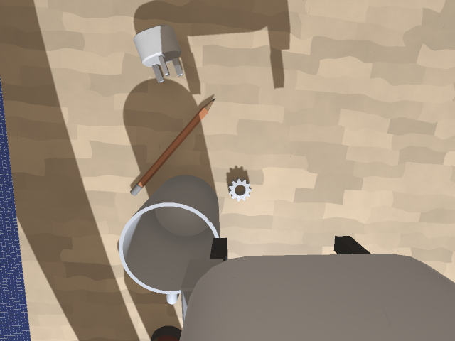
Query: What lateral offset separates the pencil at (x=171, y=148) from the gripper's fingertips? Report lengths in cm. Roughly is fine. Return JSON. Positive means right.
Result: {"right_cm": -10}
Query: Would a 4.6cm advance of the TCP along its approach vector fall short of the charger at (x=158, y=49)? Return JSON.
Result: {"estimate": true}
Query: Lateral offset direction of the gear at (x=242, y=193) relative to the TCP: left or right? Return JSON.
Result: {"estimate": "left"}
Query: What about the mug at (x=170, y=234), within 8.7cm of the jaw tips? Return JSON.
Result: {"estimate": false}
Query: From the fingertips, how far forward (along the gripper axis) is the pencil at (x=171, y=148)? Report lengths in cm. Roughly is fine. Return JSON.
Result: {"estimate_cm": 10}
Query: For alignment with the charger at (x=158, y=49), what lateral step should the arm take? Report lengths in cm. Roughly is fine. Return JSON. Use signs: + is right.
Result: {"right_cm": -10}
